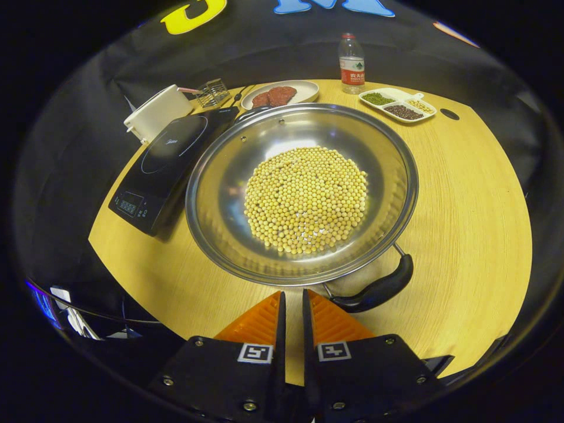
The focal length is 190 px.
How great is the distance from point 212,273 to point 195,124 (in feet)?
1.177

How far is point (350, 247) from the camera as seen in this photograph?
0.187 m

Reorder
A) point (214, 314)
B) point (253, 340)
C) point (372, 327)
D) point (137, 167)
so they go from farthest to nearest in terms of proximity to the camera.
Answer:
1. point (137, 167)
2. point (214, 314)
3. point (372, 327)
4. point (253, 340)

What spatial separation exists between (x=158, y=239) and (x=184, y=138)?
0.785ft

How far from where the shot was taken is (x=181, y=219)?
29.4 centimetres

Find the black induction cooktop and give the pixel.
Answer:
(163, 165)

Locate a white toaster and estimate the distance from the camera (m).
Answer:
[157, 112], 0.397 m

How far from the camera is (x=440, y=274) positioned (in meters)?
0.151

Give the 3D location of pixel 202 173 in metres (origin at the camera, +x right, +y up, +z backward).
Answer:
(-0.109, 0.059, -0.236)

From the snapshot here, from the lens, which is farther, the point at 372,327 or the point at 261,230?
the point at 261,230

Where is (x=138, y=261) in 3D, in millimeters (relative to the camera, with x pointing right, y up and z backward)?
(-288, -110, -280)

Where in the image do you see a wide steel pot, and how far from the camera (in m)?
(214, 200), 0.238 m

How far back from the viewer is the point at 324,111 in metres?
0.242

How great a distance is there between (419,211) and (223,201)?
263 millimetres

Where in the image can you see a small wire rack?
(214, 90)

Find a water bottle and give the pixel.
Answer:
(352, 63)

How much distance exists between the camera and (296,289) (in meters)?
0.193

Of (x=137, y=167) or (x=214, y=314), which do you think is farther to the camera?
(x=137, y=167)

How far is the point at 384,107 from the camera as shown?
0.991 ft

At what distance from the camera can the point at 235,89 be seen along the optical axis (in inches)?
22.93

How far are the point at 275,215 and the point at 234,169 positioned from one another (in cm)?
10.6

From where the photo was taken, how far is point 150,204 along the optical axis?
0.852ft
